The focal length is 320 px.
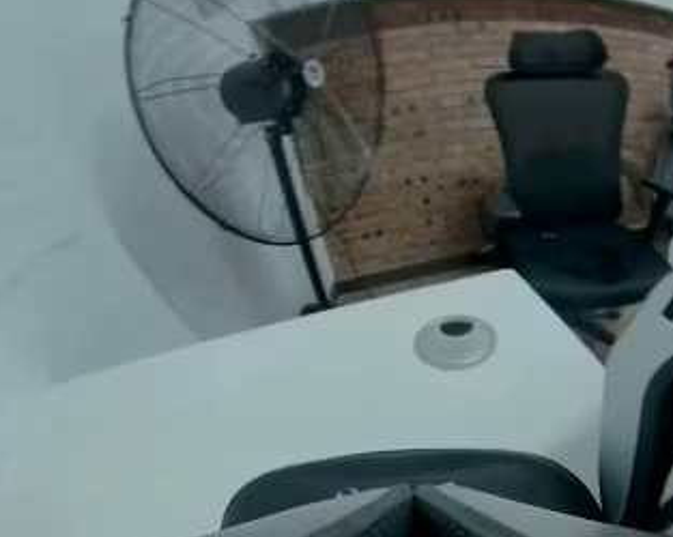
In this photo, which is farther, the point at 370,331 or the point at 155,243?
the point at 155,243

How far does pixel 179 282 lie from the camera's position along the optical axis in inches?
30.24

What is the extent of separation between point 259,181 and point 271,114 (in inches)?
6.57

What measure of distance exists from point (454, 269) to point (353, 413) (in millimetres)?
1757

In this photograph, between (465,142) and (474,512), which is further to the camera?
(465,142)

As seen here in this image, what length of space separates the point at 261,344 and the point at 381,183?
1529 millimetres

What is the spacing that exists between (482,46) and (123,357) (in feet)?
6.192

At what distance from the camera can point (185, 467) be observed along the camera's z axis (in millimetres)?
202

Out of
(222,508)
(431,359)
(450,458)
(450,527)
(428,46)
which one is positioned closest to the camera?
(450,527)

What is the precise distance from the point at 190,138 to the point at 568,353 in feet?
2.214

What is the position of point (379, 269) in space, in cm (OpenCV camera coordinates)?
(24.8, 0.3, 189.9)

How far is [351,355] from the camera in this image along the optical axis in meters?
0.259

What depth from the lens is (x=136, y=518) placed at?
172mm

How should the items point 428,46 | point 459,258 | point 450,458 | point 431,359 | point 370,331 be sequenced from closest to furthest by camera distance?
point 450,458, point 431,359, point 370,331, point 428,46, point 459,258

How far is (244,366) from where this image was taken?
0.285 meters

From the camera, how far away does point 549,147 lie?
96.9 centimetres

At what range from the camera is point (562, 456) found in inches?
5.12

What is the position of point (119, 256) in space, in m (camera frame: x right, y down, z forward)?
(-0.415, -0.034, 0.597)

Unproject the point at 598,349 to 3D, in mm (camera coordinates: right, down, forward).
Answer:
(1008, 285, 975)

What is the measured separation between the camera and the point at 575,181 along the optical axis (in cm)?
96.7

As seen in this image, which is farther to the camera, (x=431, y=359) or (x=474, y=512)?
(x=431, y=359)

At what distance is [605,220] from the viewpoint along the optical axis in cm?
97.7

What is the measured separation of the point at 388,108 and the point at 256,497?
173.0 centimetres
